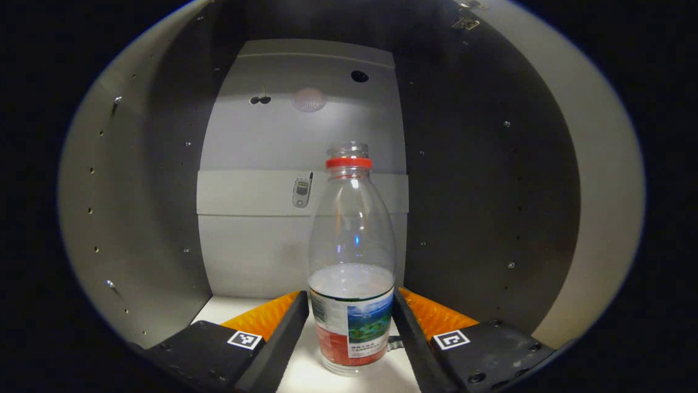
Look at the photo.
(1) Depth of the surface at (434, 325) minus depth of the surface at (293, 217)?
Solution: -19.4 centimetres
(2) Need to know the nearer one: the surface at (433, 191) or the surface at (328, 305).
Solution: the surface at (328, 305)
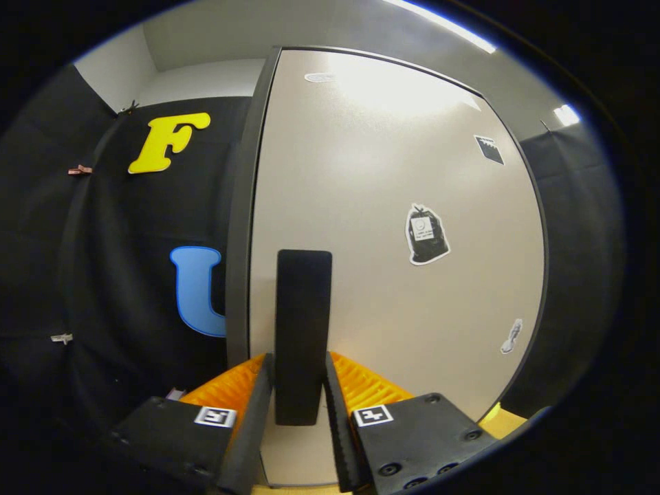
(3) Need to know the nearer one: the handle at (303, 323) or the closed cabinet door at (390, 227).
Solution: the handle
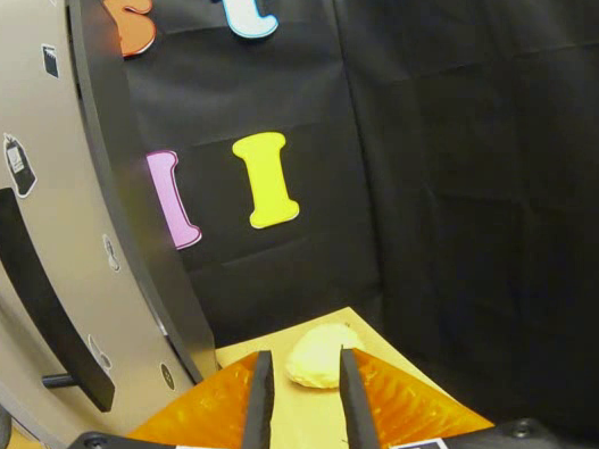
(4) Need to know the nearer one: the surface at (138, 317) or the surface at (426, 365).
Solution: the surface at (138, 317)
